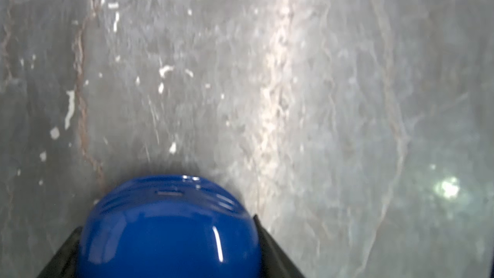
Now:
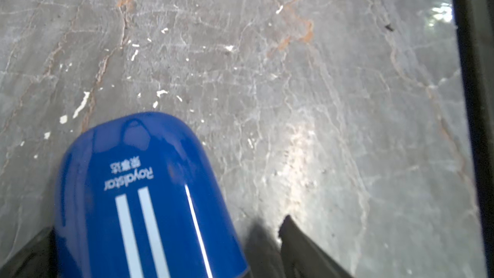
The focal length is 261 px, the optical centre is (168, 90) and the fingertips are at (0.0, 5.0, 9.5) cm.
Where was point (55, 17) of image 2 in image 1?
out of view
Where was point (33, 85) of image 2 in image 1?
out of view
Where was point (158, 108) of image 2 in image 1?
[166, 94]
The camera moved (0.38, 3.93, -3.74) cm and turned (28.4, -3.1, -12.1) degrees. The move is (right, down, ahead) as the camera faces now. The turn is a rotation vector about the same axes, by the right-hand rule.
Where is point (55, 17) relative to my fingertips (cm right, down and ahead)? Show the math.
Match in image 1: out of view, so can't triangulate
Estimated depth ≈ 14.5 cm
Right of the camera ≈ -6.3 cm
Down from the camera ≈ -3.8 cm
Offset = (right, down, depth) − fingertips = (-6.3, -3.8, 14.5) − (0.0, 5.0, 9.5) = (-6.3, -8.8, 5.0) cm
If I closed now, would that point be between the fingertips? no
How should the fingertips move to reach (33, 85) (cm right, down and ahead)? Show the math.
Match in image 1: out of view, so can't triangulate
Estimated depth ≈ 12.8 cm
Right of the camera = (x − centre x) × depth / focal length = (33 − 168) × 12.8 / 261 = -6.6 cm
Down from the camera = (y − centre y) × depth / focal length = (85 − 90) × 12.8 / 261 = -0.2 cm
Offset = (right, down, depth) − fingertips = (-6.6, -0.2, 12.8) − (0.0, 5.0, 9.5) = (-6.6, -5.2, 3.3) cm
If I closed now, would that point be between the fingertips? no
